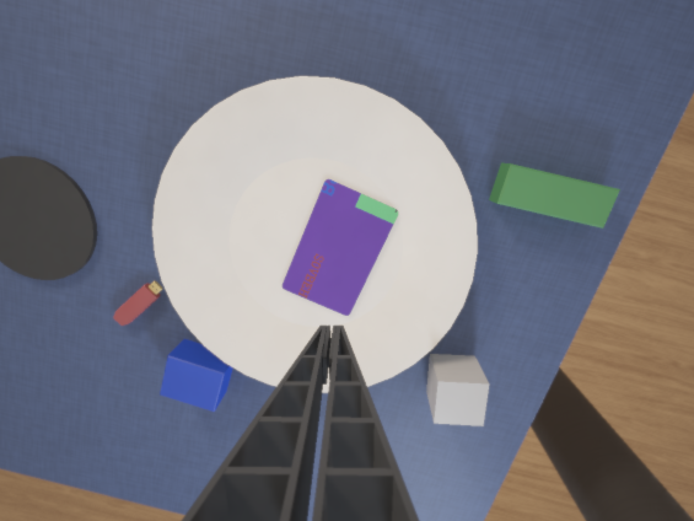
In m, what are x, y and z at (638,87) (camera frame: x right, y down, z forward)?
(0.175, -0.104, 0.209)

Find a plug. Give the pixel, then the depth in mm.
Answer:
(138, 304), 267 mm

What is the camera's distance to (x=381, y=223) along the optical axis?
23.8 centimetres

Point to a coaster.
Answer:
[33, 218]

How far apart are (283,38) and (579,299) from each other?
0.866 feet

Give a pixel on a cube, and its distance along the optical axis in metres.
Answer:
(457,390), 0.240 metres

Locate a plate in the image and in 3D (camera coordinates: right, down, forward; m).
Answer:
(264,209), at (-0.057, -0.035, 0.242)

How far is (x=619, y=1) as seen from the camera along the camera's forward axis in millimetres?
197

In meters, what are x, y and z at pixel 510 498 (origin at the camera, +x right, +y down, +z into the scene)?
(0.546, 0.793, 1.204)

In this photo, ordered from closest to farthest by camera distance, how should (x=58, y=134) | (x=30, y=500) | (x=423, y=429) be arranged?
(x=58, y=134) → (x=423, y=429) → (x=30, y=500)

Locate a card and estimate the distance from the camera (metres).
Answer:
(339, 247), 0.245 metres

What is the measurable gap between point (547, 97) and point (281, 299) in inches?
8.61

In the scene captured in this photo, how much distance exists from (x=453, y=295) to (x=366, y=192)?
0.09 m

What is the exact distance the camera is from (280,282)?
0.844ft

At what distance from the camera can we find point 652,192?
88.7cm

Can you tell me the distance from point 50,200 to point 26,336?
0.12 meters

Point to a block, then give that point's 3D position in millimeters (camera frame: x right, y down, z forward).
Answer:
[553,194], at (125, -40, 213)

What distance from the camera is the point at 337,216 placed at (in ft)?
0.78

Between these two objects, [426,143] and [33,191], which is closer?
[426,143]

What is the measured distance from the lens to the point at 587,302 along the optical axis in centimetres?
25.2

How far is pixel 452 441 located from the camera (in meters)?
0.29

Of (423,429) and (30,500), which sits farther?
(30,500)

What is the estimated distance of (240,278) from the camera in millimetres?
258
